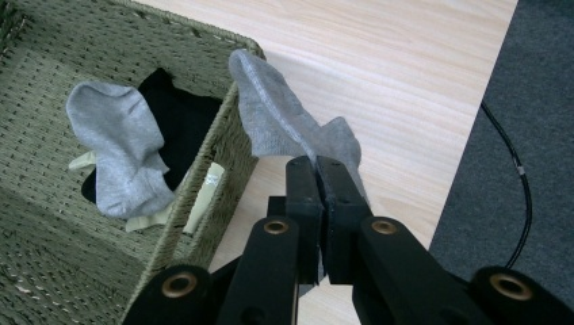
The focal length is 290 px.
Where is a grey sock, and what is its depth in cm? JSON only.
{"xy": [114, 125], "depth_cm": 27.5}
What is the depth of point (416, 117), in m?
0.301
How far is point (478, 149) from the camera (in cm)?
89.5
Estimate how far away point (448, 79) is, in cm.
30.3
